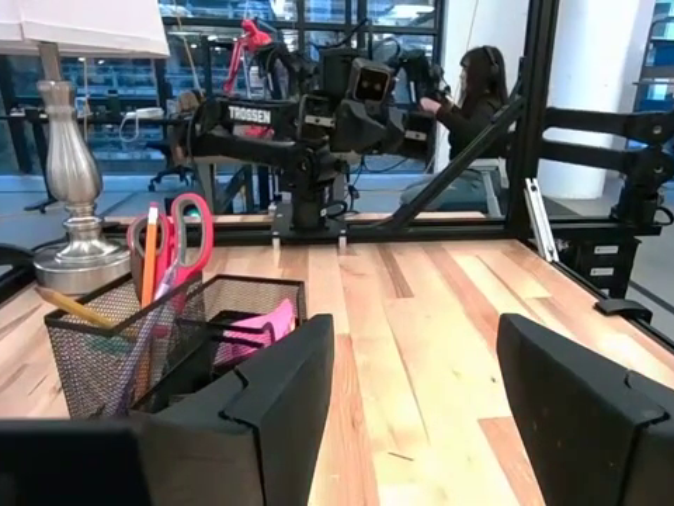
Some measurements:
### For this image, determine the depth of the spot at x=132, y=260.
383mm

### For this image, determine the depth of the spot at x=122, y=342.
306mm

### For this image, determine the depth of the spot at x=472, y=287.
590mm

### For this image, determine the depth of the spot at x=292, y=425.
72mm

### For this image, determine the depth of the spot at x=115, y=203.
4122mm

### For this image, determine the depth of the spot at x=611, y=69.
3573mm

